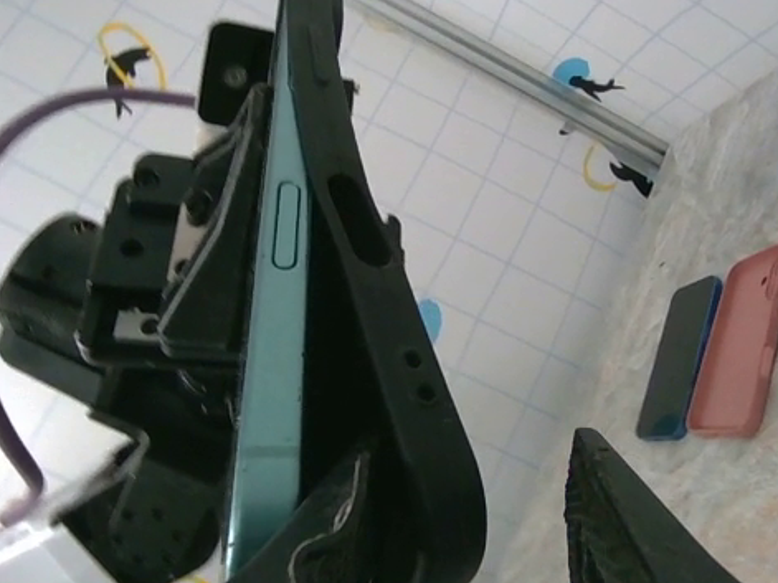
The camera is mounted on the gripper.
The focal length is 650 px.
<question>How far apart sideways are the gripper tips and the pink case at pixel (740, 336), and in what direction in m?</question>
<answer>right by 0.202 meters</answer>
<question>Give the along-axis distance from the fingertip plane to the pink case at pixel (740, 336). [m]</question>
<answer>0.336 meters</answer>
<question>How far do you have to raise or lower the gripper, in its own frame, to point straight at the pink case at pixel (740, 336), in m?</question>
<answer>down by 0.214 meters</answer>
